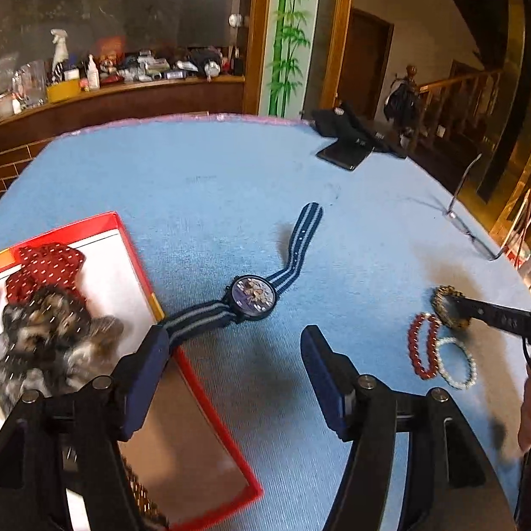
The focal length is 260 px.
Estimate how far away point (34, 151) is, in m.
0.601
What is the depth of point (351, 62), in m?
3.056
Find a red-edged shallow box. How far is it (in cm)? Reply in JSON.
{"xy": [184, 454], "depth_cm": 12.8}
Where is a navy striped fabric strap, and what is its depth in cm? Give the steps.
Pixel: (312, 214)
Edge pixels: (275, 289), (320, 205)
Size in pixels = sqrt((320 - 275)^2 + (289 - 205)^2) = 95 px
Actual size: about 8.4 cm
Depth = focal length * actual size / size in pixels = 260 * 8.4 / 95 = 23.0 cm
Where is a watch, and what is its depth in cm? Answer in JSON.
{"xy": [250, 299], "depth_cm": 20.6}
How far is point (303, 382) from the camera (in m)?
0.169
